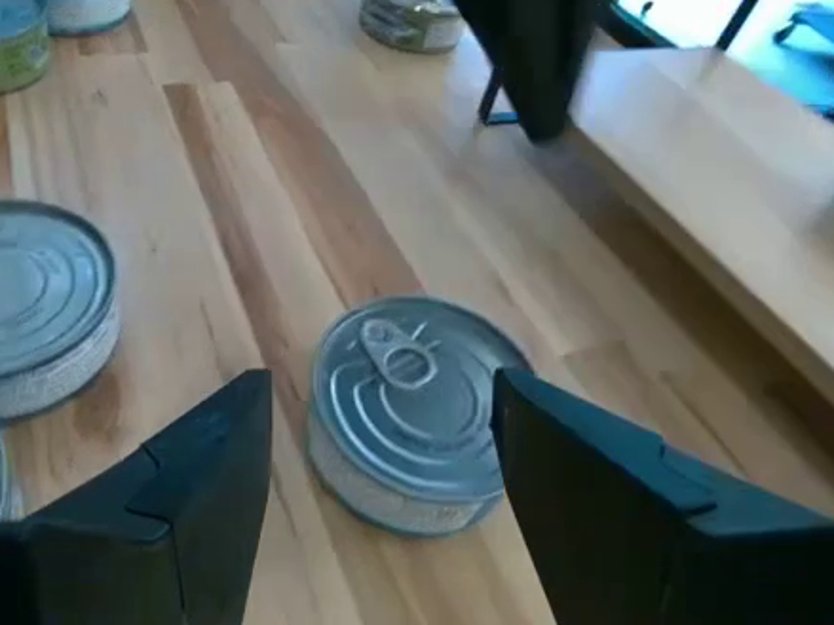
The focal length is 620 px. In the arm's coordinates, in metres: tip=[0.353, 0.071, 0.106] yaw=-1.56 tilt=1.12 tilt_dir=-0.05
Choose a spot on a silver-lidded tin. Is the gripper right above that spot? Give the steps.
Silver-lidded tin: pixel (415, 407)
Spot straight below the gripper: (317, 602)
Gap right in the image ~ 0.030 m
Gap up in the image ~ 0.057 m
Image right, in the arm's axes = (cos(yaw), sin(yaw)) = (cos(-1.56), sin(-1.56)) = (0.011, -1.000)
Image up, in the arm's axes = (-sin(yaw), cos(yaw)) = (1.000, 0.011)
Move = gap right * image right + gap up * image up = 0.030 * (0.011, -1.000) + 0.057 * (1.000, 0.011) = (0.057, -0.029) m
New position = tip + move = (0.353, 0.071) + (0.057, -0.029) = (0.410, 0.042) m
Distance to move = sqrt(0.057**2 + (-0.029)**2) = 0.064 m
Lined up (within 0.02 m)? 0.064 >= 0.02, so no
